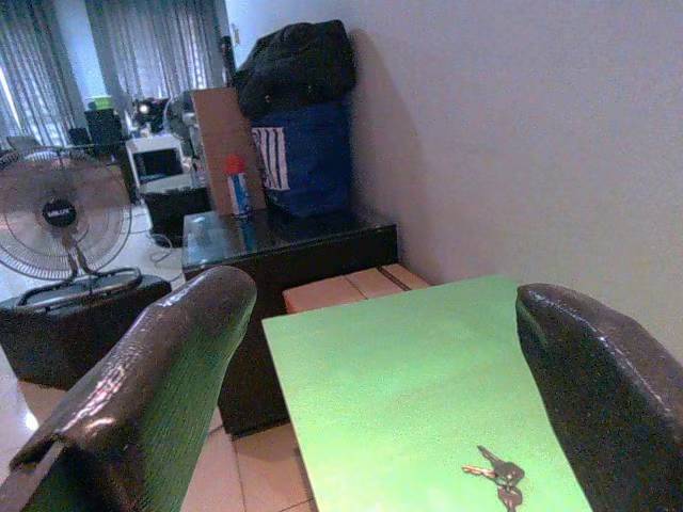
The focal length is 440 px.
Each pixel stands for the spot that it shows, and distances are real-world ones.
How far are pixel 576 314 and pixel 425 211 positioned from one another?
930 millimetres

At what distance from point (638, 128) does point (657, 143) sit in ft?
0.10

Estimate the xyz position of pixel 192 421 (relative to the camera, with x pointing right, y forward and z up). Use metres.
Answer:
(-0.026, 0.073, -0.027)

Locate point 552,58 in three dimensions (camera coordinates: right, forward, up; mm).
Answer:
(294, 603, 289)

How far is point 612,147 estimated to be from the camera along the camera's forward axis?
1.804ft

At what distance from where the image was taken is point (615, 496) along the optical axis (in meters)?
0.07

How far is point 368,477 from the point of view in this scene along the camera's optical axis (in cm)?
42.4

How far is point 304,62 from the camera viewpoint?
42.03 inches

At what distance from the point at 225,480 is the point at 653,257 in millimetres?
1014

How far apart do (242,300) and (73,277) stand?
1.69 m

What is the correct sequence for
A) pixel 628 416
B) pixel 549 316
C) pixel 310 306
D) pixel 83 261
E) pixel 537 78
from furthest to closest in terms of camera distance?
pixel 83 261 → pixel 310 306 → pixel 537 78 → pixel 549 316 → pixel 628 416

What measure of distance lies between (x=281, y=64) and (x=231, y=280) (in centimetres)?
110.1

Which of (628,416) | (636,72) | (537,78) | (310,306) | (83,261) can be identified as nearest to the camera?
(628,416)

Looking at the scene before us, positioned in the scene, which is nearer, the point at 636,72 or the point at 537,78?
the point at 636,72

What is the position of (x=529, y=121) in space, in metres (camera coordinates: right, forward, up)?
(0.288, 0.664, 0.219)

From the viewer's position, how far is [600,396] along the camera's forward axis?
0.07 meters

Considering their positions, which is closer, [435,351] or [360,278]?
[435,351]

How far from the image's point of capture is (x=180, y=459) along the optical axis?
70 mm

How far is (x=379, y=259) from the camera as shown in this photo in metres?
1.14

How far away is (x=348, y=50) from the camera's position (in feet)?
3.60

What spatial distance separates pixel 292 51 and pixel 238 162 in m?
0.36

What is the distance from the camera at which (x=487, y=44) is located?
70.7 cm

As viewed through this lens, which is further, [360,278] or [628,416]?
[360,278]
